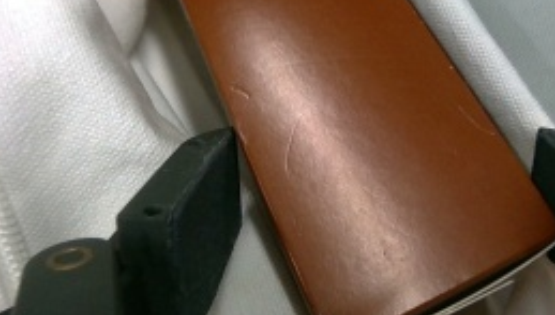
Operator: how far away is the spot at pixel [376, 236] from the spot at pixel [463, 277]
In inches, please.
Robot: Approximately 0.6 inches
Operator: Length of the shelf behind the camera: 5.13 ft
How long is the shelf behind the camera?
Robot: The shelf behind the camera is 5.13 ft long.
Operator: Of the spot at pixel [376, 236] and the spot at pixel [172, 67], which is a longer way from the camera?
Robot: The spot at pixel [172, 67]
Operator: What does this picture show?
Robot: A glossy brown, box-like object sits between dark gripper fingers, with white fabric around it.
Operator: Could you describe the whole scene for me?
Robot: A shiny reddish-brown object with straight edges and a few light scratches runs diagonally through the view. Dark gripper fingers are visible on the left and at the right edge. Rumpled white woven fabric lies around it.
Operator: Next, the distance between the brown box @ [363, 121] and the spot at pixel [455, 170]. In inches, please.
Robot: Approximately 0.8 inches
